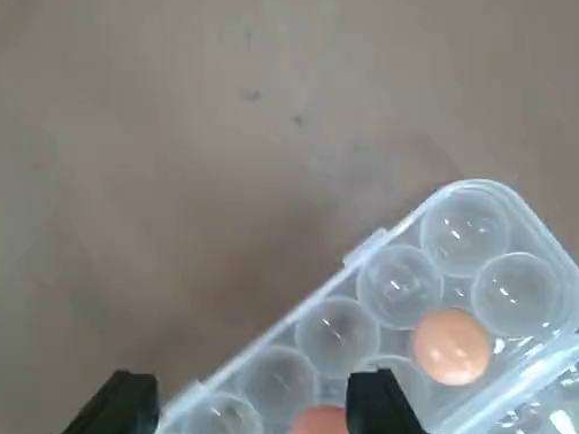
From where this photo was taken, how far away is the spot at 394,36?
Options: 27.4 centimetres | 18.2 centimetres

27.4 centimetres

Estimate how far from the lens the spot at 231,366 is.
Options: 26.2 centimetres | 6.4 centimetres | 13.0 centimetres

26.2 centimetres

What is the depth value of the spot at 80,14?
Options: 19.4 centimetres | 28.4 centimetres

28.4 centimetres

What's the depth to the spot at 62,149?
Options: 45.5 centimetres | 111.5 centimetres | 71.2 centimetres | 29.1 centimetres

29.1 centimetres

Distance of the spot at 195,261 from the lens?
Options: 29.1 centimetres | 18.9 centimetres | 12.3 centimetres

29.1 centimetres

